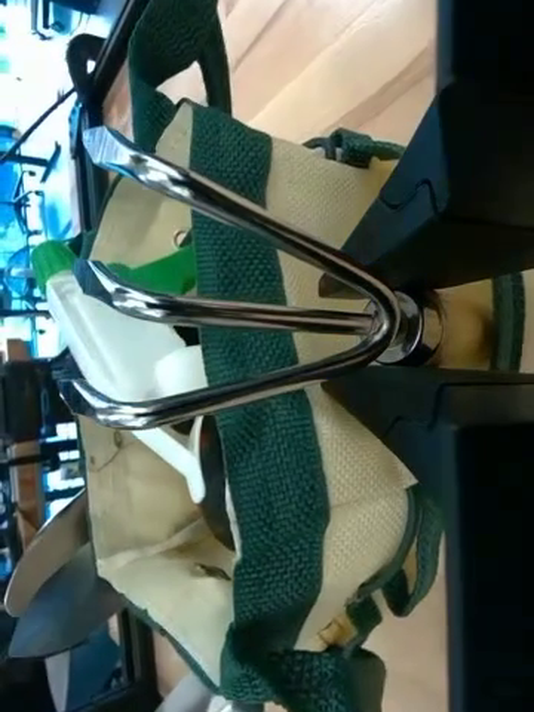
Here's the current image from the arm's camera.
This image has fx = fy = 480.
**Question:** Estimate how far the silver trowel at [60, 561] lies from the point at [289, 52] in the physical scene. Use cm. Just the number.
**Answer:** 31.3

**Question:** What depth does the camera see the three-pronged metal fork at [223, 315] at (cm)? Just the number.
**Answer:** 7.5

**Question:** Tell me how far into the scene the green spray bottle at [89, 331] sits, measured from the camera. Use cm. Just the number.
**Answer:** 14.0

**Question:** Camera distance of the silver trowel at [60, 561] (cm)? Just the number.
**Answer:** 19.6

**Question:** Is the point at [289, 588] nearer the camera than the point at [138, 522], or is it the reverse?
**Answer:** point at [289, 588]

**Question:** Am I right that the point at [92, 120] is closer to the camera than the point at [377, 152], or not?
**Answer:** No

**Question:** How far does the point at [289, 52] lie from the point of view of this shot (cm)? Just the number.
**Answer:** 30.7

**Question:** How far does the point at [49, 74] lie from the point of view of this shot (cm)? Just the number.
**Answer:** 352.6

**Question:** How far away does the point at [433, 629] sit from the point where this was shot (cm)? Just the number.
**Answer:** 23.6

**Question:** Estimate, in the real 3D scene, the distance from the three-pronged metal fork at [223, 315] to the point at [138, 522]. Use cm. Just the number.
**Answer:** 14.7

